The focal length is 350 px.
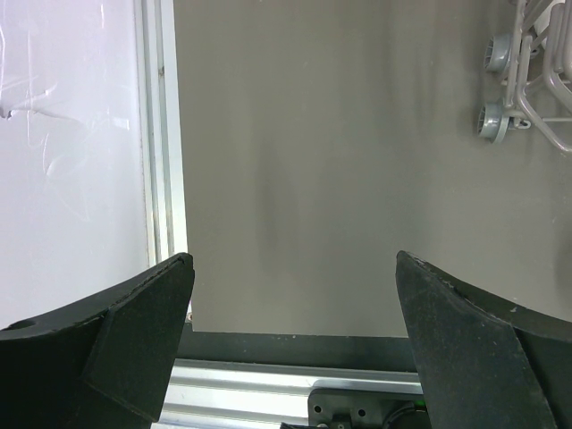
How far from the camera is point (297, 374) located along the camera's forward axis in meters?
0.338

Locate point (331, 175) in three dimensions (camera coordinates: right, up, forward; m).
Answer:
(0.037, 0.037, 0.323)

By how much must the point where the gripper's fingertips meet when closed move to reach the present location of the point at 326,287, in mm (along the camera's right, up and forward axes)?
(33, -48, 177)

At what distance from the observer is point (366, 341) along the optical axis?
0.325m

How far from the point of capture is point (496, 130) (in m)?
0.265

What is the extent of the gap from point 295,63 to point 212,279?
0.229 m

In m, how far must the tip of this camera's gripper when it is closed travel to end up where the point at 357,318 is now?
0.196

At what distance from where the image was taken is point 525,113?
0.261m

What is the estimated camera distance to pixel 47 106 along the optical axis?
320mm

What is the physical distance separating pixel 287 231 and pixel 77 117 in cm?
24.3

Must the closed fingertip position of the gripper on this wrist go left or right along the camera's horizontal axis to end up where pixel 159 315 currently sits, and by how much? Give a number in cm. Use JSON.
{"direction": "left", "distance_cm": 4.4}

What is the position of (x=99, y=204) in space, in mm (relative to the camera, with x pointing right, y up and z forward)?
(-205, 12, 372)

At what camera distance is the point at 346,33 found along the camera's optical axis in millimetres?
316

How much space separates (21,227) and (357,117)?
1.002ft

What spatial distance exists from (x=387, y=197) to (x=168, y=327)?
23.6cm

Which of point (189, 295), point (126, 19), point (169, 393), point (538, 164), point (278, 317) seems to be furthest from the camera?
point (126, 19)

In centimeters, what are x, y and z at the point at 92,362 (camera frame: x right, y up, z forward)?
(-4.4, -3.3, 7.6)

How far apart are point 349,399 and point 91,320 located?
0.296 metres

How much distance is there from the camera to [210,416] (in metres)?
0.359

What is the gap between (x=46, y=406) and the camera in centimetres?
6.6

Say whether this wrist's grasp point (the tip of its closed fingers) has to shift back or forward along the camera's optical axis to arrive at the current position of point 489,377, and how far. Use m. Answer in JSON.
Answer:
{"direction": "back", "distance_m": 0.073}

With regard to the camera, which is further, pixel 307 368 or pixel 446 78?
pixel 307 368

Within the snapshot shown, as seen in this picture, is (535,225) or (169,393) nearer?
(535,225)

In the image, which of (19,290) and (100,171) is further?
(100,171)

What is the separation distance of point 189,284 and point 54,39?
32.8 cm

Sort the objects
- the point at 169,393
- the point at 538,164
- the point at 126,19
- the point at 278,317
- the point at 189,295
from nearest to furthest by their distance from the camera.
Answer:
the point at 189,295 < the point at 538,164 < the point at 278,317 < the point at 169,393 < the point at 126,19

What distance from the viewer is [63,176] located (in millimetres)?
331
